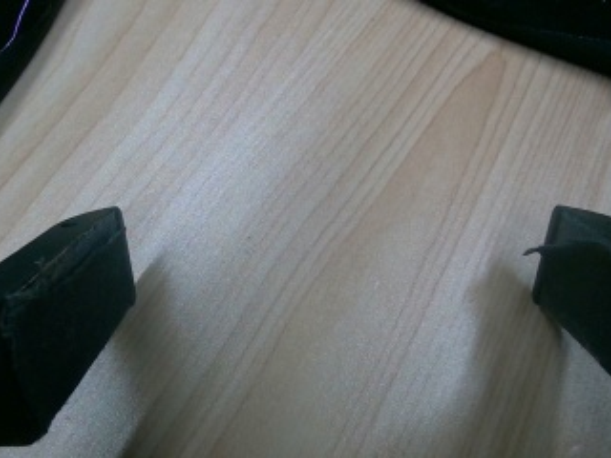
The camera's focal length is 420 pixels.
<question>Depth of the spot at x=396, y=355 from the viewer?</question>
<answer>9.2 cm</answer>
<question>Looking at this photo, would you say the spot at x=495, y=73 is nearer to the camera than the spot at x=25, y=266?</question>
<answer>no</answer>
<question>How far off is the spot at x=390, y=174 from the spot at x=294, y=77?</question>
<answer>4.1 cm</answer>
